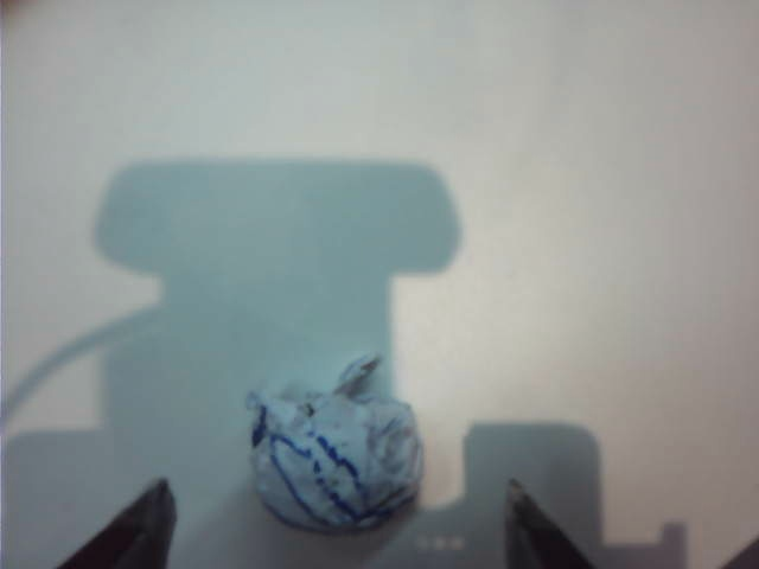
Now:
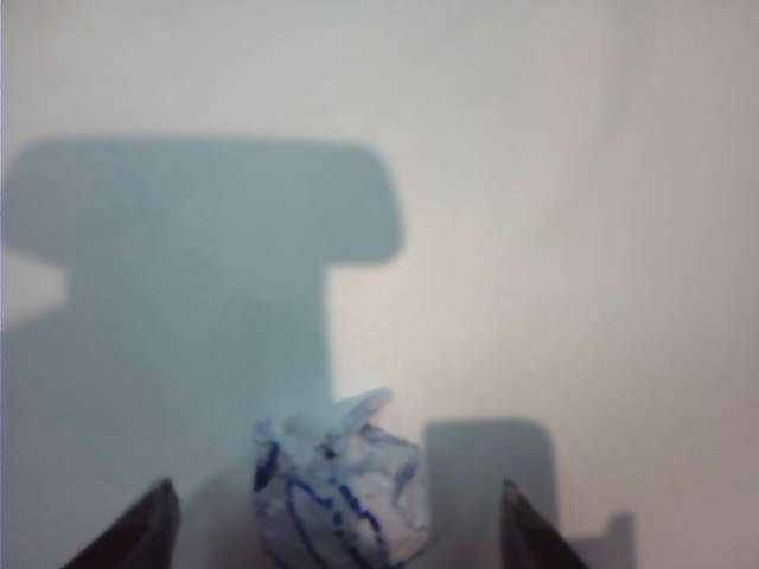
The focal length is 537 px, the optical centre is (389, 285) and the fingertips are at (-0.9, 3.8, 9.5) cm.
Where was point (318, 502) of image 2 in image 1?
[298, 453]
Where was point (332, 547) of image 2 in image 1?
[315, 493]
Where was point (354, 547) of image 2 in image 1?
[334, 492]
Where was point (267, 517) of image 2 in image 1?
[260, 472]
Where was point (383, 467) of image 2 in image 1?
[365, 421]
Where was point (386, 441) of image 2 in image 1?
[374, 401]
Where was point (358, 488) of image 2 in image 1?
[335, 438]
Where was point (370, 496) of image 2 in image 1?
[346, 444]
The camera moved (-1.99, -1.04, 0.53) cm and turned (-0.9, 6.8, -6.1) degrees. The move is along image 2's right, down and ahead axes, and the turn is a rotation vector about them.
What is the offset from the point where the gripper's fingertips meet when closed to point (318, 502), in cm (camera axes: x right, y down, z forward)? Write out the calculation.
Match in image 1: (298, 453)
Lens distortion: small
Corrected for the turn = (298, 453) rotated by (0.9, -6.8, 6.1) degrees = (214, 434)
Parallax in x = 214 − 318 = -104 px
Pixels from centre = 214 − 389 = -175 px
Depth = (focal length × move right − pixels from centre × move ahead) / parallax = (537 × (-1.99) − (-175) × 0.53) / (-104) = (-1068.63 − (-92.75)) / (-104) = -975.88 / (-104) = 9.4 cm
Right of the camera = (x − centre x) × depth / focal length = (318 − 389) × 9.4 / 537 = -1.2 cm
Down from the camera = (y − centre y) × depth / focal length = (502 − 285) × 9.4 / 537 = 3.8 cm
Offset = (right, down, depth) − fingertips = (-1.2, 3.8, 9.4) − (-0.9, 3.8, 9.5) = (-0.3, 0.0, -0.1) cm
Between the fingers? yes
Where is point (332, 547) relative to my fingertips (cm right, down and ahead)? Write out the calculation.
Match in image 1: (315, 493)
Lens distortion: small
Corrected for the turn = (315, 493) rotated by (0.9, -6.8, 6.1) degrees = (227, 476)
Parallax in x = 227 − 332 = -105 px
Pixels from centre = 227 − 389 = -162 px
Depth = (focal length × move right − pixels from centre × move ahead) / parallax = (537 × (-1.99) − (-162) × 0.53) / (-105) = (-1068.63 − (-85.86)) / (-105) = -982.77 / (-105) = 9.4 cm
Right of the camera = (x − centre x) × depth / focal length = (332 − 389) × 9.4 / 537 = -1.0 cm
Down from the camera = (y − centre y) × depth / focal length = (547 − 285) × 9.4 / 537 = 4.6 cm
Offset = (right, down, depth) − fingertips = (-1.0, 4.6, 9.4) − (-0.9, 3.8, 9.5) = (-0.1, 0.8, -0.1) cm
Between the fingers? yes
